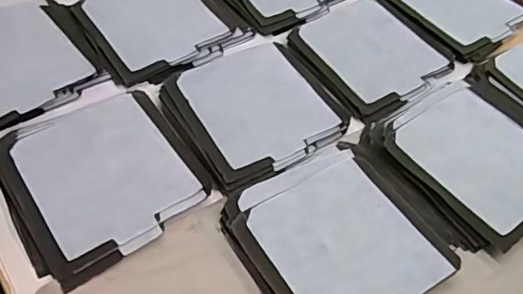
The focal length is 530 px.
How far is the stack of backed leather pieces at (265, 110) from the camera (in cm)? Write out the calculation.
Edge pixels: (194, 147), (313, 76)
Actual size ≈ 12.6 cm
Size in pixels = √((313 - 194)² + (147 - 76)²) = 139 px
Depth = focal length × actual size / size in pixels = 530 × 12.6 / 139 = 48.0 cm
